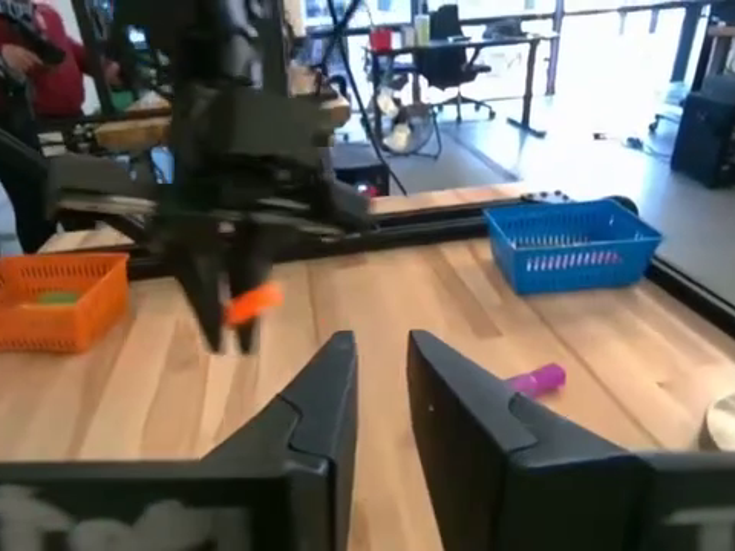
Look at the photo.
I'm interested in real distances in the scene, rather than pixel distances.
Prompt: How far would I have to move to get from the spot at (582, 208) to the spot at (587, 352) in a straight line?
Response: It's about 22.0 cm.

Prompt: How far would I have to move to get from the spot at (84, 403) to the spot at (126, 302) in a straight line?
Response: It's about 14.9 cm.

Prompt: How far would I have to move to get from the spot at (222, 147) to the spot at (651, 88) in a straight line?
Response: It's about 507.1 cm.

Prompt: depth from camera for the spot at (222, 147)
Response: About 24.6 cm from the camera.

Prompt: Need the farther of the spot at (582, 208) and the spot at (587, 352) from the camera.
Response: The spot at (582, 208) is the farther one.

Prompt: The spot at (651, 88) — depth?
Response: Approximately 437.1 cm.

